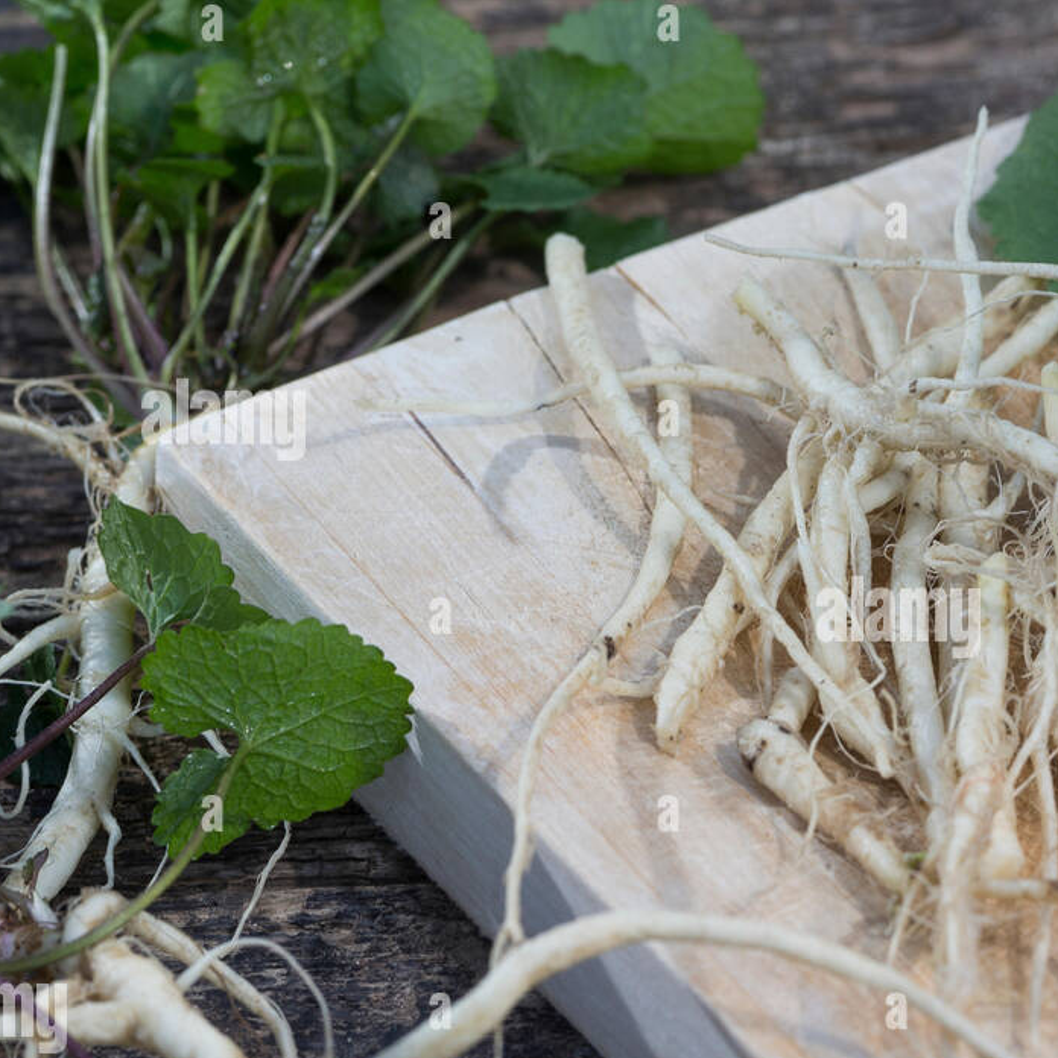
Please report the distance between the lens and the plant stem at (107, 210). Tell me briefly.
It's 53.3 centimeters away.
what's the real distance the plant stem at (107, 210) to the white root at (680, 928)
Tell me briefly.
Somewhere around 20.6 centimeters.
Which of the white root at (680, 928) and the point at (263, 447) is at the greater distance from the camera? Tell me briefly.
The point at (263, 447).
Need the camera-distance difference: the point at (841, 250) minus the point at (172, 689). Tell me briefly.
It's 8.4 centimeters farther away.
